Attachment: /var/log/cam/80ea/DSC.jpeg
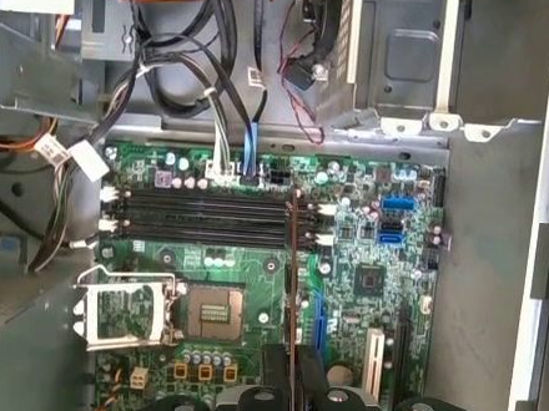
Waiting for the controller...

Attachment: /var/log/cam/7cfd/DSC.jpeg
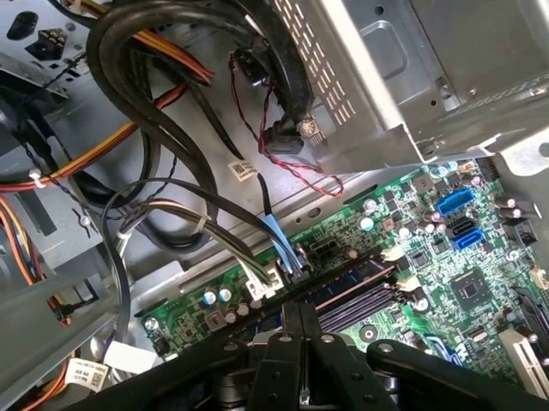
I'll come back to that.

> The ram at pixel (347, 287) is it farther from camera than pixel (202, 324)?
No
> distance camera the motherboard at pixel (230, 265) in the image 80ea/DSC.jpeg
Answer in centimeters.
35.6
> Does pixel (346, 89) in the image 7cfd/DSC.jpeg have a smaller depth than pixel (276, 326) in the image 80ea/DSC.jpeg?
Yes
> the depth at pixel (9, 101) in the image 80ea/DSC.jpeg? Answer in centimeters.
21.4
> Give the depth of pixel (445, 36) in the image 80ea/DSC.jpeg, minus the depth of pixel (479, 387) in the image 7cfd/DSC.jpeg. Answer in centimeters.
12.6
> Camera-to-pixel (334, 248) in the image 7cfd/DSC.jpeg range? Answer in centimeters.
20.1
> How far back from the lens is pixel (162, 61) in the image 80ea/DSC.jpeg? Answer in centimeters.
30.5
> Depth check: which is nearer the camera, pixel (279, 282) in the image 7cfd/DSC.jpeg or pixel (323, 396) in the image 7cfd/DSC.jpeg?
pixel (323, 396) in the image 7cfd/DSC.jpeg
